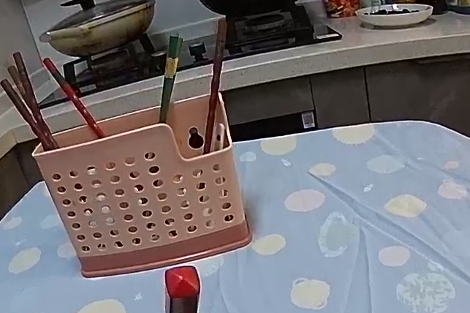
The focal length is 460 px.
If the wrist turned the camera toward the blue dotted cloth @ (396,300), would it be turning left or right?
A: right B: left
A
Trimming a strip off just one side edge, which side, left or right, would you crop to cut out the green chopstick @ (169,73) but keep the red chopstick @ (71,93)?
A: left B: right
B
